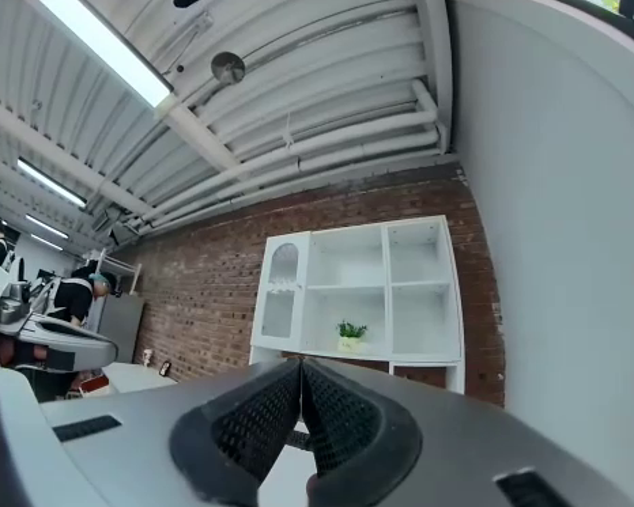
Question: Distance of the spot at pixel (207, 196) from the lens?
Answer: 1.97 m

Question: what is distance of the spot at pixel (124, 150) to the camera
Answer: 1.71 m

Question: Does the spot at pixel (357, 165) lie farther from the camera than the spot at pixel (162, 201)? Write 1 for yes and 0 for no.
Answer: 0

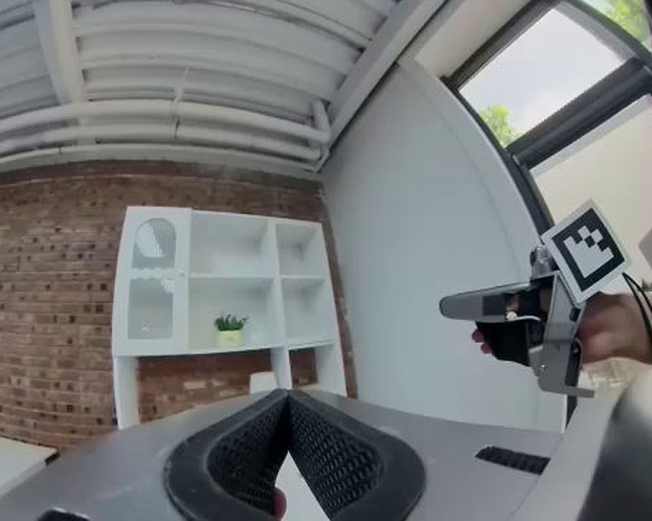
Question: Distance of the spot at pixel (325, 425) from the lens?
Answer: 0.07 m

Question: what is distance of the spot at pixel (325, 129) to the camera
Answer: 1.42 m

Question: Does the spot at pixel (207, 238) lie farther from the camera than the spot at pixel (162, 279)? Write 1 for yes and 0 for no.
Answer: 1

